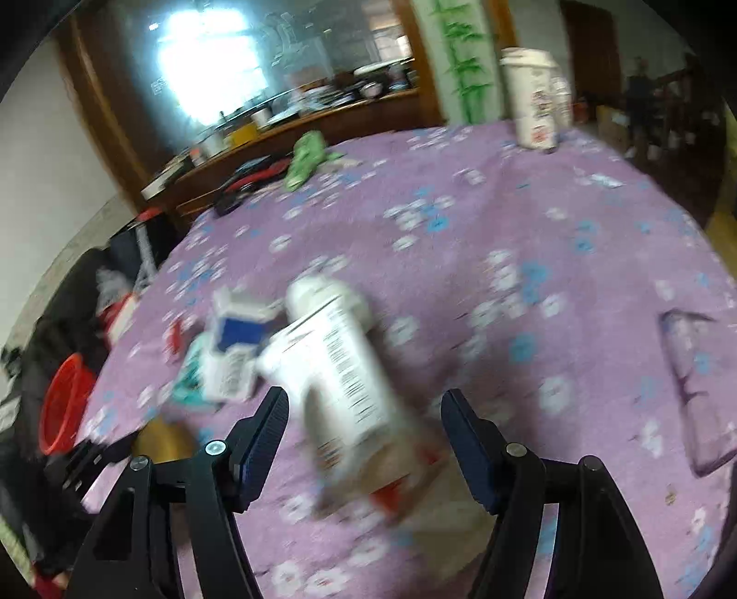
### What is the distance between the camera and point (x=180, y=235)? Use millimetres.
1143 millimetres

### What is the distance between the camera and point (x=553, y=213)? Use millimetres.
237 millimetres

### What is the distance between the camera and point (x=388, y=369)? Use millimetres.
191 millimetres

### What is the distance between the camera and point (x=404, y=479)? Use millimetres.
108 millimetres

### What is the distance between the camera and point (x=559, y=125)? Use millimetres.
295 millimetres

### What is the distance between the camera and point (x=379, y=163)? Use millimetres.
438 millimetres

